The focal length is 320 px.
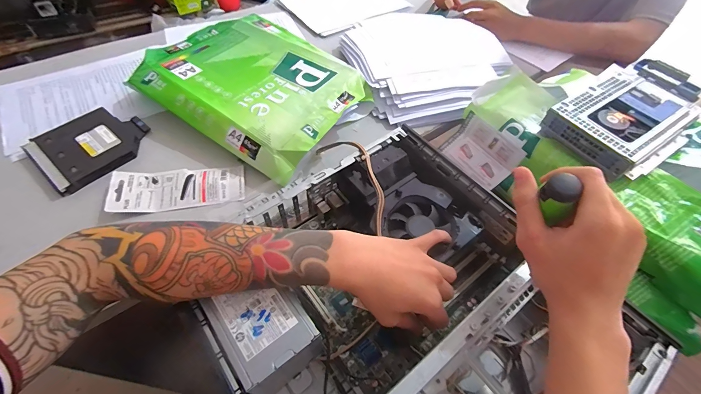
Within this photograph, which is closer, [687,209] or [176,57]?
[687,209]

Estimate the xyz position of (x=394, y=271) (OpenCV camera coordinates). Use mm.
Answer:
(41, 70, 294)

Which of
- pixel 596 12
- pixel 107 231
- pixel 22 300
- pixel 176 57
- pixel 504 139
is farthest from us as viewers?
pixel 596 12

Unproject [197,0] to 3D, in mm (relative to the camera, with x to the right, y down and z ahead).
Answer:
(-1028, -1316, 2121)

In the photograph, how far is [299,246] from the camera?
0.942 ft

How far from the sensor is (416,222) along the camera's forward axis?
0.39 metres

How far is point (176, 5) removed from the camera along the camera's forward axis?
209.8 cm

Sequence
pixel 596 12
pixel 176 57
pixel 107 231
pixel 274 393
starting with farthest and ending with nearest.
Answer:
pixel 596 12 > pixel 176 57 > pixel 274 393 > pixel 107 231

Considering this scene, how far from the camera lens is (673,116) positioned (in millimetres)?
398

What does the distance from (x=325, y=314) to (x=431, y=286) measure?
139 millimetres

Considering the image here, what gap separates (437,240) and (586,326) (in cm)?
14.7

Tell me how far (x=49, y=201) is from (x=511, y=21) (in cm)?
98.6

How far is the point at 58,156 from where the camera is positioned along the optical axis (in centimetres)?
50.1

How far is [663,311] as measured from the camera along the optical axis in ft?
1.17

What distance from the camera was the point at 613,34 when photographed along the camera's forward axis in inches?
29.16

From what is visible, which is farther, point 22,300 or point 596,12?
point 596,12

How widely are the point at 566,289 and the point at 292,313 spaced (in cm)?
22.9

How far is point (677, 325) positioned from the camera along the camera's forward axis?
34.5 cm

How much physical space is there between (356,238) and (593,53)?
825 mm

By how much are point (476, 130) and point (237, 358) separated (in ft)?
1.40

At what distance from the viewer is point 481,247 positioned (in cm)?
42.0

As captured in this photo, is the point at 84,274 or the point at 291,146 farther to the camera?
the point at 291,146

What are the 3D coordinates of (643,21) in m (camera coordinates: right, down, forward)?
(0.686, -0.413, 0.742)
